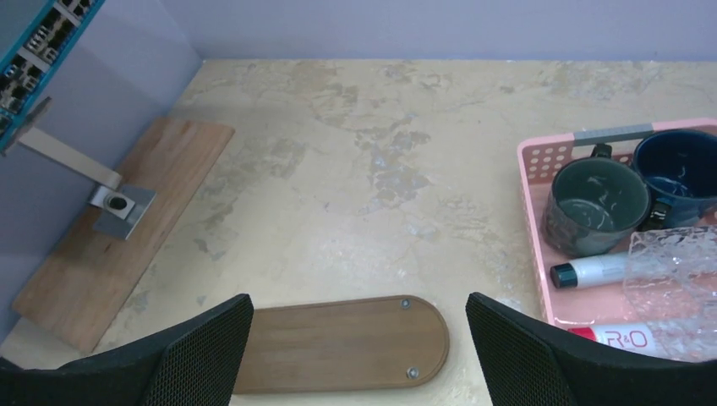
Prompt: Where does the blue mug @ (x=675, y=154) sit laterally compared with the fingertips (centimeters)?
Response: 35.0 centimetres to the right

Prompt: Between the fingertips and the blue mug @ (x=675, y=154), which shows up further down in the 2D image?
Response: The fingertips

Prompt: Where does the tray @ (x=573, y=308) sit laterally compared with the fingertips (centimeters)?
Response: 23.8 centimetres to the right

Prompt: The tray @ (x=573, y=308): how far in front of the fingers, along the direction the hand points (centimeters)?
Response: 14.0 centimetres

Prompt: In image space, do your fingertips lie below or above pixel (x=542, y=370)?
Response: Above

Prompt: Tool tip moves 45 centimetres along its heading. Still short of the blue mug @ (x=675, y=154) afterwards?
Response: Nope

